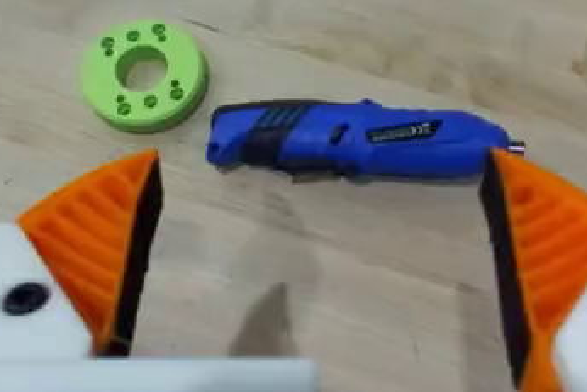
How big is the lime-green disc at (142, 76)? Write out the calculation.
True size ≈ 9.1 cm
Edges: (82, 76), (207, 76)
Size in pixels = 207 - 82 = 125 px
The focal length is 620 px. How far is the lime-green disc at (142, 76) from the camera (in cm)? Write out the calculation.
Distance from the camera = focal length × true size / size in pixels = 620 × 9.1 / 125 = 45.1 cm
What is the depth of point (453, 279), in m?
0.42
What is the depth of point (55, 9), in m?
0.50
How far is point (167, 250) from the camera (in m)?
0.42
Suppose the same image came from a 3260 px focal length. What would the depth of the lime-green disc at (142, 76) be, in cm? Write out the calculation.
Distance from the camera = focal length × true size / size in pixels = 3260 × 9.1 / 125 = 237.3 cm
